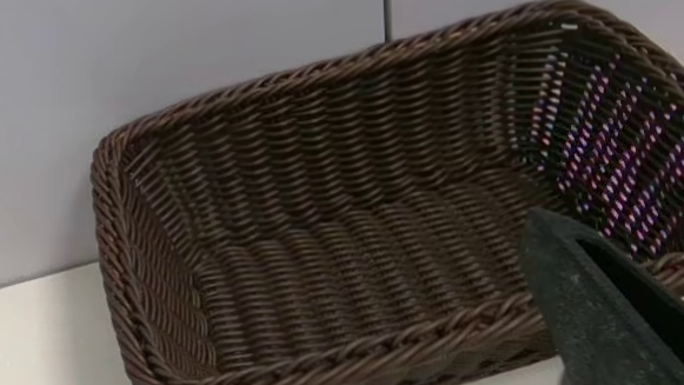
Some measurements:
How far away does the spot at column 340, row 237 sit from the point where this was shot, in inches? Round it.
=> 19 in
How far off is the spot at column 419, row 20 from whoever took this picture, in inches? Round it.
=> 18 in
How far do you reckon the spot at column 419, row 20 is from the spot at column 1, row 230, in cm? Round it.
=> 28 cm
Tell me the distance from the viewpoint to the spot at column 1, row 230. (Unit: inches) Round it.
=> 18 in
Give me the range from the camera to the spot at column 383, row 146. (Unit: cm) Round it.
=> 48 cm
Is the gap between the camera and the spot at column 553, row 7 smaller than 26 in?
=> yes
